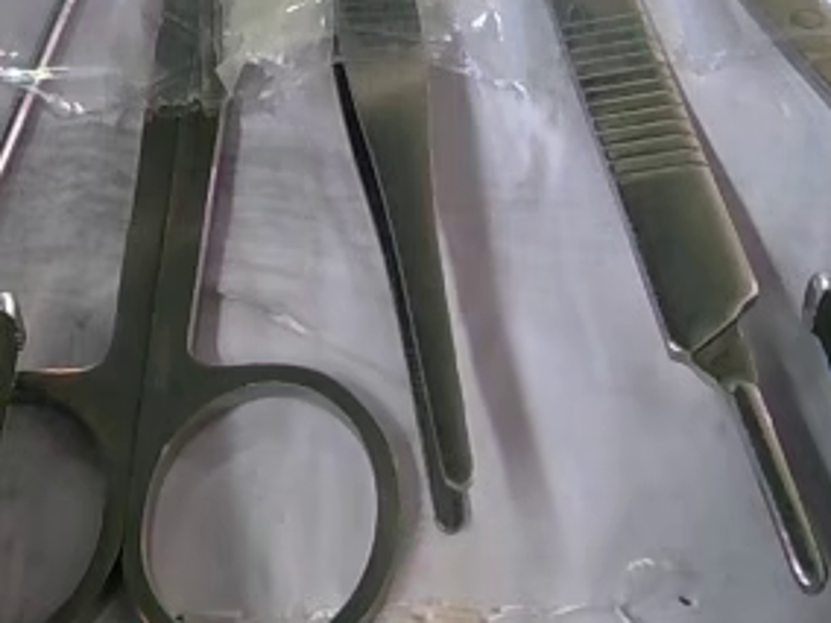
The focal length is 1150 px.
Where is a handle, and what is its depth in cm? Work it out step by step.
Position in the image: (209, 390)
Endpoints: (128, 504), (400, 545)
Size in pixels = sqrt((400 - 128)^2 + (545 - 504)^2) = 275 px
Actual size ≈ 2.3 cm
Depth = focal length * actual size / size in pixels = 1150 * 2.3 / 275 = 9.6 cm
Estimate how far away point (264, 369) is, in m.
0.10
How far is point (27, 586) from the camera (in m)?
0.09
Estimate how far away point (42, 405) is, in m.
0.10
